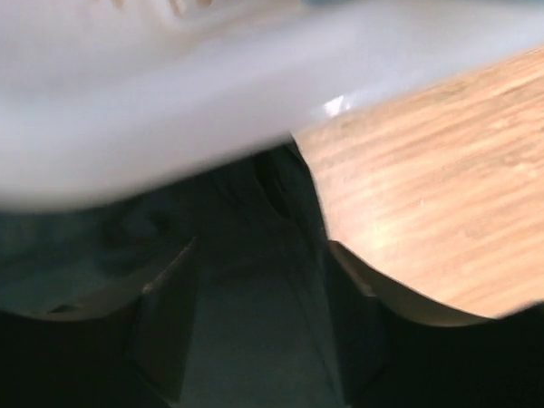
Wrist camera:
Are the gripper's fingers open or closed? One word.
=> Open
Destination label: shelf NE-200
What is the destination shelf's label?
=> NE-200
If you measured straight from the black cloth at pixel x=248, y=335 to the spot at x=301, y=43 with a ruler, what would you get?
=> 13.3 cm
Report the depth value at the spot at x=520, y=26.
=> 15.5 cm
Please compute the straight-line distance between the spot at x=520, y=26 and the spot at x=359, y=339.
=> 15.4 cm
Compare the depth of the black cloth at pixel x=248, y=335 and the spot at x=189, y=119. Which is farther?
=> The black cloth at pixel x=248, y=335
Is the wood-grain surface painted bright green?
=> No, the wood-grain surface is a light tan colour.
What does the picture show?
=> A close-up from a gripper camera shows a dark cloth on a light wood-grain surface, with a blurry whitish object across the top.
